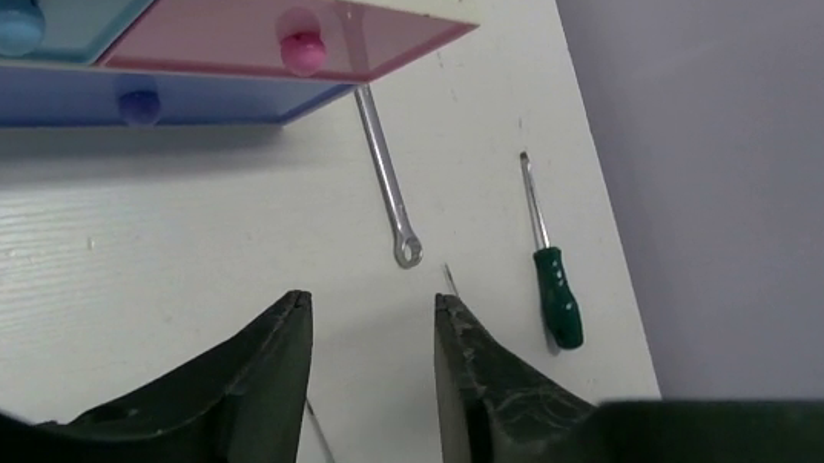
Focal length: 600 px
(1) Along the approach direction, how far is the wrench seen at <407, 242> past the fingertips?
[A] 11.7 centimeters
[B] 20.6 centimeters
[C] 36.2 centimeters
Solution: B
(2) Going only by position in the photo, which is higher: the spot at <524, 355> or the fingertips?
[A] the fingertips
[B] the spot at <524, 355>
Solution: A
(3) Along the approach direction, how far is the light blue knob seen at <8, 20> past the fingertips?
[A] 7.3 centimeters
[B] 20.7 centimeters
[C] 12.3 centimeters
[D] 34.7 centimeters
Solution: A
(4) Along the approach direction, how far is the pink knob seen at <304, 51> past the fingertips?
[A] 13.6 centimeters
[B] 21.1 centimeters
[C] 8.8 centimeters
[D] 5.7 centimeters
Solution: A
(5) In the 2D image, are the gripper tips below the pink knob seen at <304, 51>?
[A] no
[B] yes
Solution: B
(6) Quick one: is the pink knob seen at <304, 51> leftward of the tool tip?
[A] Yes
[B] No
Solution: A
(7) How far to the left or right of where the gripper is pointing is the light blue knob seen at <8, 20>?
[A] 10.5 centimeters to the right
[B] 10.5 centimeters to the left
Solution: B
